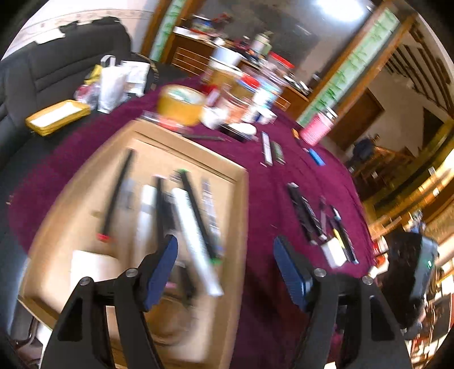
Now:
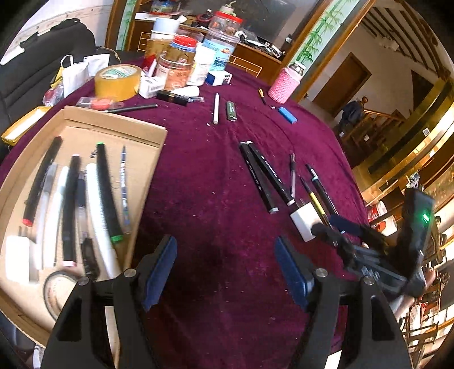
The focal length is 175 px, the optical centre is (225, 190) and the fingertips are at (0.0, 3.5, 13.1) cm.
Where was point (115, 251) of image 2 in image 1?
[216, 276]
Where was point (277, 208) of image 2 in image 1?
[313, 241]
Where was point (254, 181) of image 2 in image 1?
[298, 218]
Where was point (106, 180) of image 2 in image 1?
[196, 208]
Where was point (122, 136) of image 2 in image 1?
[199, 165]
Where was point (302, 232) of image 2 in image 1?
[330, 261]
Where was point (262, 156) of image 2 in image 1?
[303, 197]
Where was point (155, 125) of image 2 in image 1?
[235, 164]
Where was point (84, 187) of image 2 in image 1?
[170, 210]
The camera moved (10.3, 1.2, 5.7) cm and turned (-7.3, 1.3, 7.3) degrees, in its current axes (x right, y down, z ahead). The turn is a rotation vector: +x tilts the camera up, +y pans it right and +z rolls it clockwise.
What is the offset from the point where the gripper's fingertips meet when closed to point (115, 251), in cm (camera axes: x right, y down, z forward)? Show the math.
Match in image 1: (216, 276)
Lens distortion: too large to triangulate
Depth by eye ~ 14.7 cm
Right of the camera ~ -11.4 cm
Down from the camera ~ 6.4 cm
From the fingertips = (right, down, depth) - fingertips = (-11.4, 6.4, 14.7) - (0.0, 3.5, 13.1) = (-11.4, 2.9, 1.6) cm
Would the fingertips close on that exact spot? no
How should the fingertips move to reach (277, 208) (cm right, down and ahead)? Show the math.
Match in image 1: (313, 241)
Lens distortion: too large to triangulate
Depth by eye ~ 26.9 cm
Right of the camera ~ 8.3 cm
Down from the camera ~ 2.9 cm
From the fingertips = (right, down, depth) - fingertips = (8.3, 2.9, 26.9) - (0.0, 3.5, 13.1) = (8.3, -0.6, 13.8) cm
Would the fingertips close on that exact spot? no
